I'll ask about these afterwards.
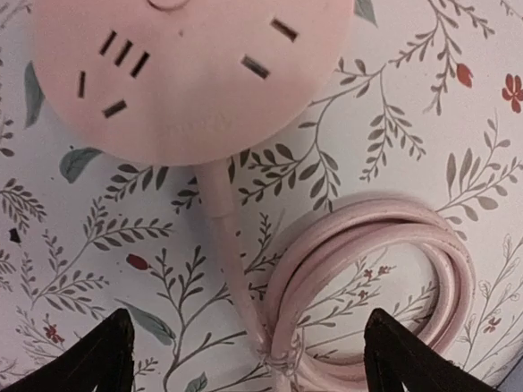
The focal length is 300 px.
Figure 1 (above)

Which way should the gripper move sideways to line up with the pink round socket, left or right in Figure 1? left
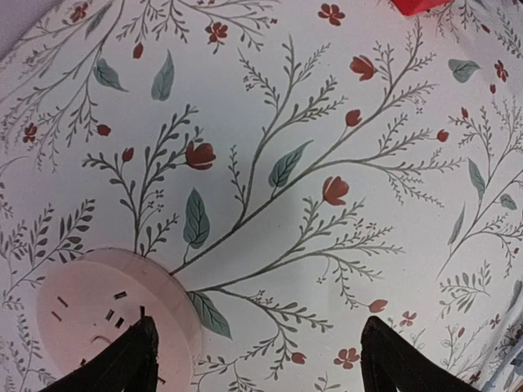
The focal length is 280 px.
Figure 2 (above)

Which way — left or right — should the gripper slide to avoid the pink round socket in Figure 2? right
